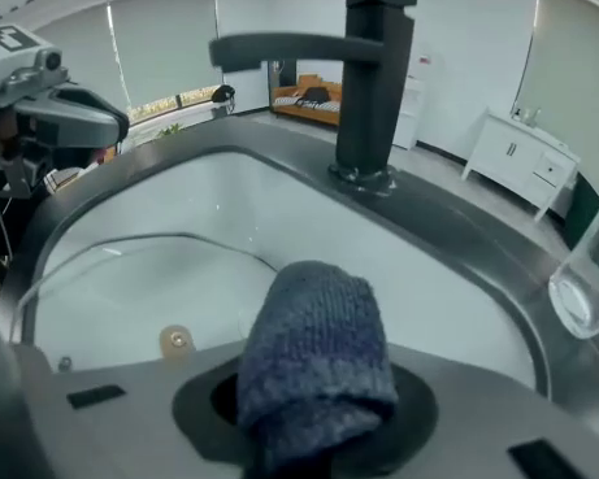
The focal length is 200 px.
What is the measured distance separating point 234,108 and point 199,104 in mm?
663

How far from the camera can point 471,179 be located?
166.8 centimetres

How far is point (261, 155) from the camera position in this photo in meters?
0.247

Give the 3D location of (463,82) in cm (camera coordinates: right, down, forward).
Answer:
(179.6, -175.1, 140.1)

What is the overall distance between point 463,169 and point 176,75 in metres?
4.458

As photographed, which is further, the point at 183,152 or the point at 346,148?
the point at 183,152

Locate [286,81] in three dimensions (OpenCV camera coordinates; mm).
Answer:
(-249, -2782, 2885)

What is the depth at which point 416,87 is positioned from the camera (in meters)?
1.613

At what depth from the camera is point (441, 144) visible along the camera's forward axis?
6.542 ft

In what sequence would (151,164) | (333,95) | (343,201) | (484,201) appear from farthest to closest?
1. (333,95)
2. (484,201)
3. (151,164)
4. (343,201)

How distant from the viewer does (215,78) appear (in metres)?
2.769

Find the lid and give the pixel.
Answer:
(131,274)

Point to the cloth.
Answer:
(312, 360)

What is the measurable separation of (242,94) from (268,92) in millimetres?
534

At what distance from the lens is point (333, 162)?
0.720 ft

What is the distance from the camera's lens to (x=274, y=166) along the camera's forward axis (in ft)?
0.762

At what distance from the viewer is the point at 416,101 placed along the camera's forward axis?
1713mm

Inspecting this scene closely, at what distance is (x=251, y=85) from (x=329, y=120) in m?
2.007

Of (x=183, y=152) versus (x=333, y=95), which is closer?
(x=183, y=152)
